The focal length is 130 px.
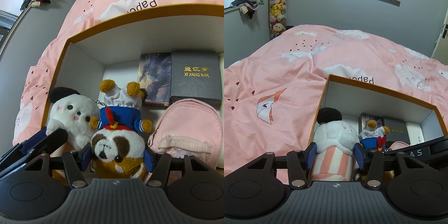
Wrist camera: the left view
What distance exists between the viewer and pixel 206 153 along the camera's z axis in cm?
9.9

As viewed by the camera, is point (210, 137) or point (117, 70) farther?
point (117, 70)

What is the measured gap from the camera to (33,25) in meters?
1.04

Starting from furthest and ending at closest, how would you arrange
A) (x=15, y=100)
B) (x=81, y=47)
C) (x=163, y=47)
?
(x=15, y=100) > (x=81, y=47) > (x=163, y=47)

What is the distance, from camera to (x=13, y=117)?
1069 millimetres

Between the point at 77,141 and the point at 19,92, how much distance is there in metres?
1.36

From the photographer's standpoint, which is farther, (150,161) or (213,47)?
(213,47)

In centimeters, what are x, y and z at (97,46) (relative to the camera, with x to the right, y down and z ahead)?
(-2.7, -11.8, 21.0)

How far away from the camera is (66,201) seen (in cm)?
4.2

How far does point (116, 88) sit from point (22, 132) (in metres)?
0.34

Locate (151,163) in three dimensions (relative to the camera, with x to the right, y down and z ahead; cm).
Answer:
(3.1, 4.0, 9.1)

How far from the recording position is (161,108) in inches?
7.69

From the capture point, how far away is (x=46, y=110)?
18.9 cm

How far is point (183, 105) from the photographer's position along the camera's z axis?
0.13 meters

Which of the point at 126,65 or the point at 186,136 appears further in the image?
the point at 126,65

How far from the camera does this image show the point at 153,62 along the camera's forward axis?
7.64 inches

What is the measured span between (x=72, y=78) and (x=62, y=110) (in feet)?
0.29

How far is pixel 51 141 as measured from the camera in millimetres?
132

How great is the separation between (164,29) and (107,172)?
0.18m

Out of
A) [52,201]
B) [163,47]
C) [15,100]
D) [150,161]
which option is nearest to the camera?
[52,201]

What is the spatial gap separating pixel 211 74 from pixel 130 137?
0.452 ft

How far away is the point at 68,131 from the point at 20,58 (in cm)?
142.0

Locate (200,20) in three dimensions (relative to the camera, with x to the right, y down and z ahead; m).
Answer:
(0.098, -0.106, 0.092)
